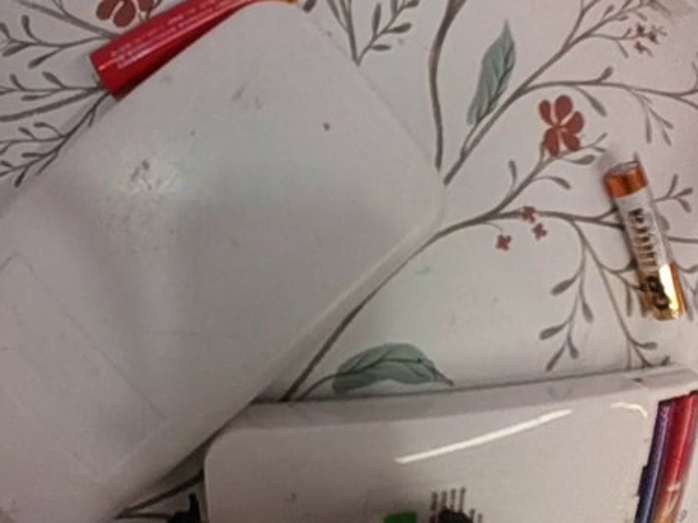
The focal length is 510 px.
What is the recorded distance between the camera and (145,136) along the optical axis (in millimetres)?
76

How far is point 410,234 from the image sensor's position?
89mm

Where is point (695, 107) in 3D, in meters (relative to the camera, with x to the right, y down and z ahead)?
(0.108, -0.048, 0.131)

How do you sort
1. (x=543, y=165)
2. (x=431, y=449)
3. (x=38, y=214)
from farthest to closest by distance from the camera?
(x=543, y=165)
(x=431, y=449)
(x=38, y=214)

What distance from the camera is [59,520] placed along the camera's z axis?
0.075 m

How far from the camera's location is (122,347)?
0.252 ft

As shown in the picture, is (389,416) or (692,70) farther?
(692,70)

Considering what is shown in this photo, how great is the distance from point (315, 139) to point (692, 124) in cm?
12.2

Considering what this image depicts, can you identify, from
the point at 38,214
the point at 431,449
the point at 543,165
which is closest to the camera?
the point at 38,214

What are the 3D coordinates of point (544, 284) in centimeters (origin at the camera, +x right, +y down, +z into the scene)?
(4.7, 0.5, 11.7)

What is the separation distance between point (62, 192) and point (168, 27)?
3.6 centimetres

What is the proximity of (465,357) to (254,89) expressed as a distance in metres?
0.072

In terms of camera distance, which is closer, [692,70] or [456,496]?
[456,496]

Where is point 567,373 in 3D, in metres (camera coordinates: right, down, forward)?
(0.055, 0.028, 0.120)

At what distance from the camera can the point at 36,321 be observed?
73 millimetres

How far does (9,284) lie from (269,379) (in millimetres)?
47

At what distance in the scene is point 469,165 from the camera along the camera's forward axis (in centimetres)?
11.0

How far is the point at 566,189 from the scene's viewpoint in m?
0.118

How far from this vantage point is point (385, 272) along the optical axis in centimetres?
8.9

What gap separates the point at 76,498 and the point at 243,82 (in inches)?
3.08

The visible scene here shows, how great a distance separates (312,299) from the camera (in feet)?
0.277

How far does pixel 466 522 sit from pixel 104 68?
0.348ft

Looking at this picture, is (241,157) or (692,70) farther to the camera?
(692,70)
